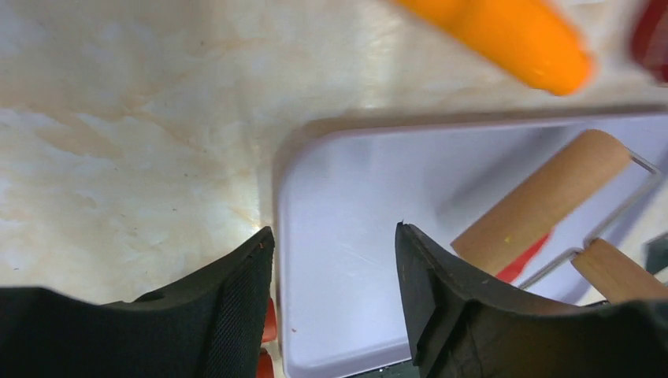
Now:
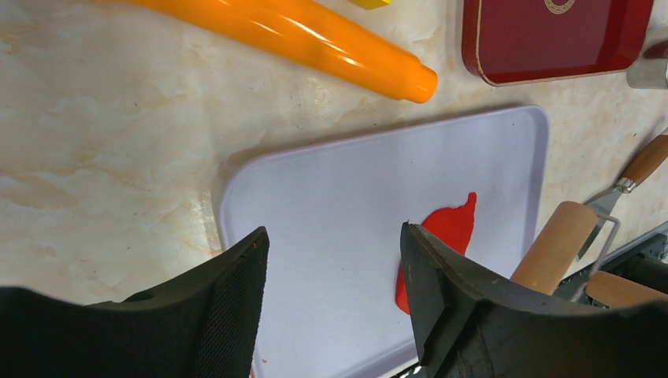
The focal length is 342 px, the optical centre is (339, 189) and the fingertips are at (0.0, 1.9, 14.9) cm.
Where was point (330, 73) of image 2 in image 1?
[453, 34]
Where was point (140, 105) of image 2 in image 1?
[208, 44]
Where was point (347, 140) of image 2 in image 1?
[445, 126]
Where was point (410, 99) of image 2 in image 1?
[547, 89]
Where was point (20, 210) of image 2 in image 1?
[58, 154]
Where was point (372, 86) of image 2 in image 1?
[502, 61]
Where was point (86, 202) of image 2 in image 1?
[132, 155]
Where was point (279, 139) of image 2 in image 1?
[367, 112]
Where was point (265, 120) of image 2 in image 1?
[356, 85]
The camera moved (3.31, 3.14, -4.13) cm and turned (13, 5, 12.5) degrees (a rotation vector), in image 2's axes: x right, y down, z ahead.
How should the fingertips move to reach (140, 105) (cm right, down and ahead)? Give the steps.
Match in image 1: (208, 44)
Lens distortion: small
Without the rotation = (208, 44) rotated by (-13, -5, -12.5) degrees = (162, 158)
Shift in y = 158 − 105 = 53 px
Pixels from centre = 158 − 189 = -31 px
Depth = (focal length × move down − pixels from centre × move ahead) ÷ shift = (342 × 3.14 − (-31) × (-4.13)) ÷ 53 = (1073.88 − 128.03) ÷ 53 = 945.85 ÷ 53 = 17.8 cm
Right of the camera = (x − centre x) × depth ÷ focal length = (140 − 339) × 17.8 ÷ 342 = -10.4 cm
Down from the camera = (y − centre y) × depth ÷ focal length = (105 − 189) × 17.8 ÷ 342 = -4.4 cm
From the fingertips = (right, down, depth) − fingertips = (-10.4, -4.4, 17.8) − (0.0, 1.9, 14.9) = (-10.4, -6.3, 2.9) cm
If I closed now, would that point be between the fingertips? no
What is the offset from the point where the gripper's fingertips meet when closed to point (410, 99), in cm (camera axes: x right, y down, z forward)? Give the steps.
Match in image 1: (547, 89)
Lens distortion: small
Without the rotation = (547, 89) rotated by (-13, -5, -12.5) degrees = (483, 136)
Shift in x = 483 − 410 = 73 px
Pixels from centre = 483 − 339 = 144 px
Depth = (focal length × move right − pixels from centre × move ahead) ÷ shift = (342 × 3.31 − 144 × (-4.13)) ÷ 73 = (1132.02 − (-594.72)) ÷ 73 = 1726.74 ÷ 73 = 23.7 cm
Right of the camera = (x − centre x) × depth ÷ focal length = (410 − 339) × 23.7 ÷ 342 = 4.9 cm
Down from the camera = (y − centre y) × depth ÷ focal length = (99 − 189) × 23.7 ÷ 342 = -6.2 cm
From the fingertips = (right, down, depth) − fingertips = (4.9, -6.2, 23.7) − (0.0, 1.9, 14.9) = (4.9, -8.1, 8.8) cm
If I closed now, would that point be between the fingertips? no
